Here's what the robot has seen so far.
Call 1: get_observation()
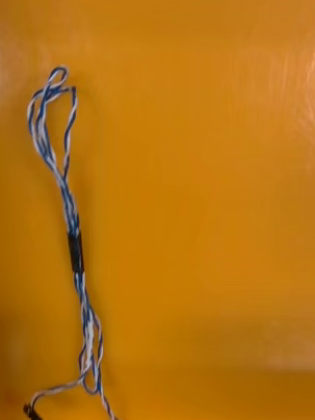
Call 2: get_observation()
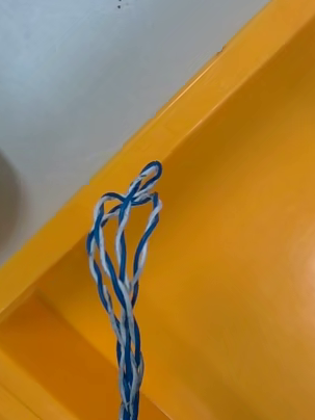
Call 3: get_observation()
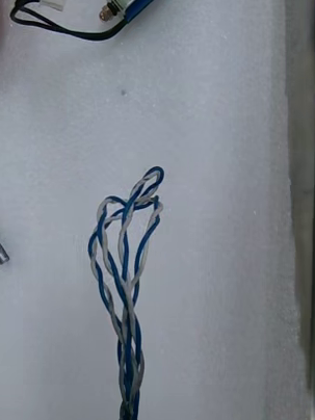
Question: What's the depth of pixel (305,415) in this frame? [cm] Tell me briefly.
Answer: Maybe 18.8 cm.

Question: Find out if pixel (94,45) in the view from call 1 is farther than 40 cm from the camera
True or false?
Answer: false

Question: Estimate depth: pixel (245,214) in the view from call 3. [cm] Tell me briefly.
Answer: 19.3 cm or so.

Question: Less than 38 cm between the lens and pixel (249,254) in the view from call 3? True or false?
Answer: true

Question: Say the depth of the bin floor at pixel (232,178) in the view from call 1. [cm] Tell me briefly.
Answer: 18.2 cm or so.

